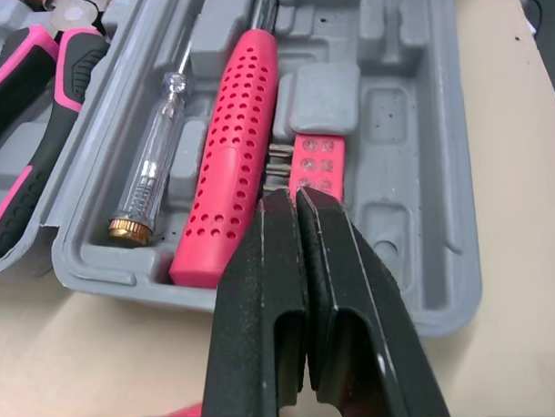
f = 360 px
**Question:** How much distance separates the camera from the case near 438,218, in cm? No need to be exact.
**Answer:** 10 cm, roughly.

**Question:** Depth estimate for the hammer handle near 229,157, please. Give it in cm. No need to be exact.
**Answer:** 12 cm or so.

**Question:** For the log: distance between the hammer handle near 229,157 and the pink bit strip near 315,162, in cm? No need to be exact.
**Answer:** It's about 3 cm.

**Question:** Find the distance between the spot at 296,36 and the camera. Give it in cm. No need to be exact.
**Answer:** Around 15 cm.

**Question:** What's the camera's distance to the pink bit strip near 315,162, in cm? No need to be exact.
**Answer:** Close to 11 cm.

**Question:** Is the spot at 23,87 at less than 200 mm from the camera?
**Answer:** yes

